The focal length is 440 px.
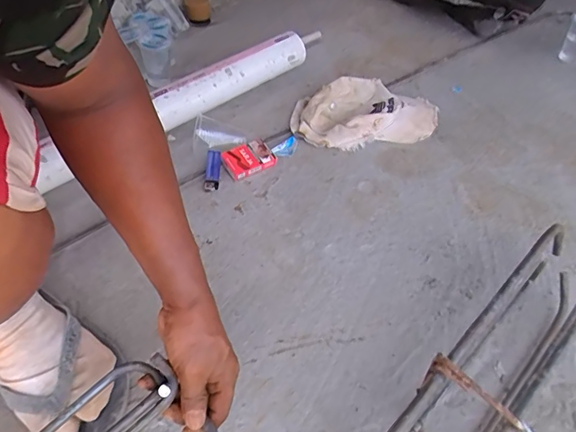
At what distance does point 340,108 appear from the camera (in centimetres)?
98.9

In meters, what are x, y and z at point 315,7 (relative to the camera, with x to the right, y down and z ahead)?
(0.091, -0.680, 1.438)

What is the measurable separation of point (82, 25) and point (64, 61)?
0.093 feet

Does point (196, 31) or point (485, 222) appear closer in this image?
point (485, 222)

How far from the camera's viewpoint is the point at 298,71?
1.079m

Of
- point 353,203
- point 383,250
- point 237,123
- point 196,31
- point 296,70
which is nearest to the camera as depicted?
point 383,250

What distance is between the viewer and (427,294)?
64.7 centimetres

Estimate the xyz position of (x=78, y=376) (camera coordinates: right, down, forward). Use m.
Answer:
(-0.243, 0.186, 0.508)

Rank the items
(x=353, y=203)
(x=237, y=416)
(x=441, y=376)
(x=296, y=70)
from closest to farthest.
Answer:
1. (x=441, y=376)
2. (x=237, y=416)
3. (x=353, y=203)
4. (x=296, y=70)

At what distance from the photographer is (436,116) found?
926 millimetres

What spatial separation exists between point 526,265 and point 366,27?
1.059 meters

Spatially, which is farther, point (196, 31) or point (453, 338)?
point (196, 31)

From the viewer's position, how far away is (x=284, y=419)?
51.5 centimetres

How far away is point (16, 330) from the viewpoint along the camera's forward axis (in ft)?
1.636

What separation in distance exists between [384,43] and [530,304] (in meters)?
0.838

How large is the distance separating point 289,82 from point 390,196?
0.406 meters

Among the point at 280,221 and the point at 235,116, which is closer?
the point at 280,221

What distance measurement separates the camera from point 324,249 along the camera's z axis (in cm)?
69.4

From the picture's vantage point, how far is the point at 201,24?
4.107ft

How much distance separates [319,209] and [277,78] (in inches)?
16.00

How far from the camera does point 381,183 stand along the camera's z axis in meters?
0.809

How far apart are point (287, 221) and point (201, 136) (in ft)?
0.785

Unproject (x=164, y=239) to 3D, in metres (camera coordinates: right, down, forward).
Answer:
(-0.114, 0.021, 0.405)
